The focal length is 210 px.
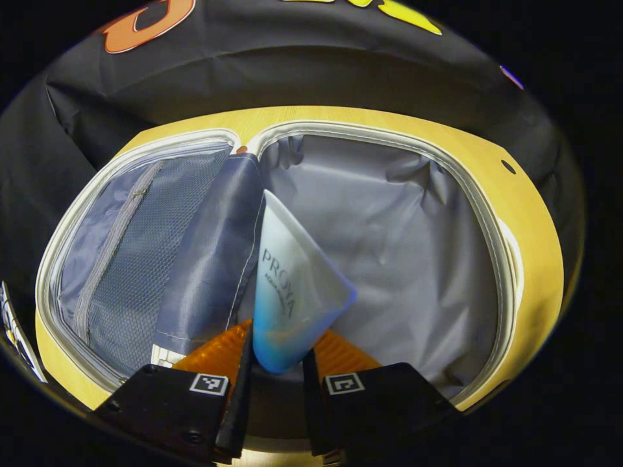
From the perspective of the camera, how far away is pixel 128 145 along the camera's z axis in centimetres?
31.0

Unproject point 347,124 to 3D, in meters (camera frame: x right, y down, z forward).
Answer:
(0.040, -0.122, 0.177)

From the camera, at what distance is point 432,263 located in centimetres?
16.6

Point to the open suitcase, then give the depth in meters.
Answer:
(387, 220), 0.188 meters

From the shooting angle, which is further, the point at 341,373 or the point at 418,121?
the point at 418,121

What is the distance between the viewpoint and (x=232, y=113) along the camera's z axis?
34.7cm

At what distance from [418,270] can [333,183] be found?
127 mm

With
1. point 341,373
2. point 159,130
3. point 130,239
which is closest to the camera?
point 341,373

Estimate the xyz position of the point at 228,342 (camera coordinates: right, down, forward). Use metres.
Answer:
(-0.045, 0.071, 0.096)

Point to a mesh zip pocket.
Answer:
(139, 253)

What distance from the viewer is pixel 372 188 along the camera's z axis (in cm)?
20.9

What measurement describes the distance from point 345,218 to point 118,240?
214 mm

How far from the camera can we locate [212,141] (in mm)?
180

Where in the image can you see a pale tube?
(296, 285)

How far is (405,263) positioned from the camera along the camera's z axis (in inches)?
6.57

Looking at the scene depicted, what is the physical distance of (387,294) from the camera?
0.501ft

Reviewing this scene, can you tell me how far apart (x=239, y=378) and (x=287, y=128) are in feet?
0.73

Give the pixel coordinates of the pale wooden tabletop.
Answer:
(523, 215)

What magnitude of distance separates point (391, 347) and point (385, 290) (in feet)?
0.18

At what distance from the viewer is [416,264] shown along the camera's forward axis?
0.546 ft
